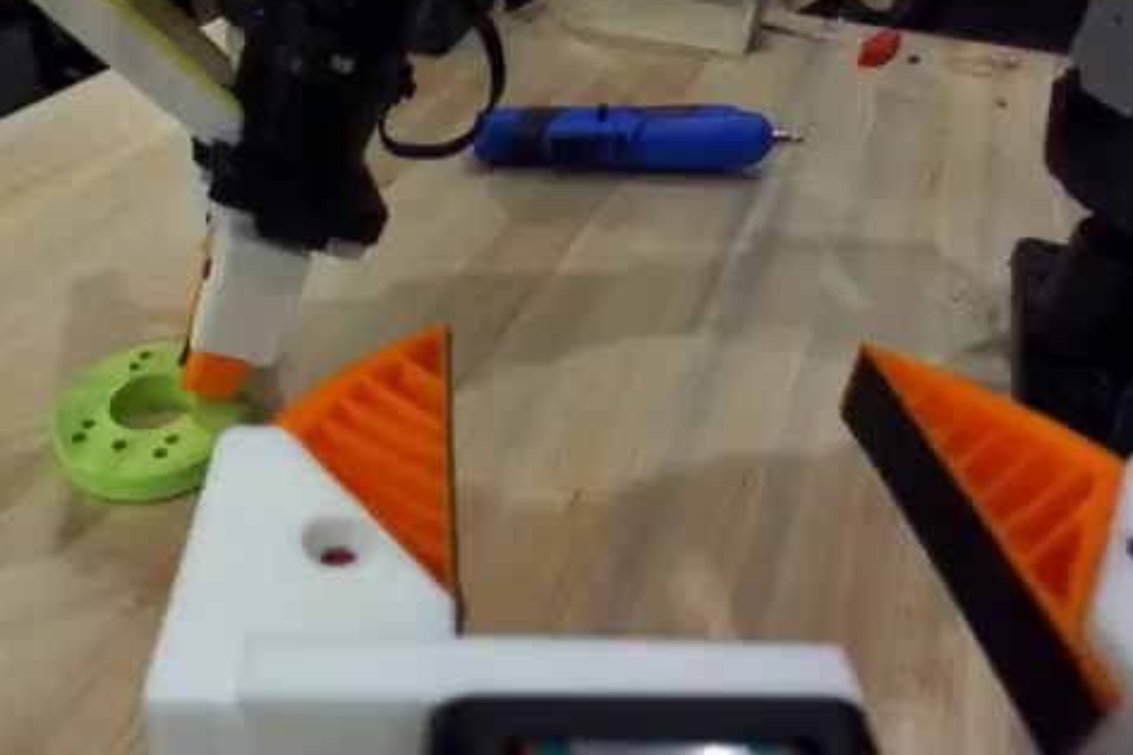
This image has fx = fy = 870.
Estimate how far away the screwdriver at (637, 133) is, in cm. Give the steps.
Physical size: about 4.4 cm
Opposite edges: (637, 106), (637, 171)
Apparent size = 171 - 106 = 65 px
Distance from the camera = focal length * physical size / apparent size = 870 * 4.4 / 65 = 58.9 cm
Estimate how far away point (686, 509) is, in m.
0.38
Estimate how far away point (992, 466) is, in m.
0.17
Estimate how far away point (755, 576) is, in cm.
35.0
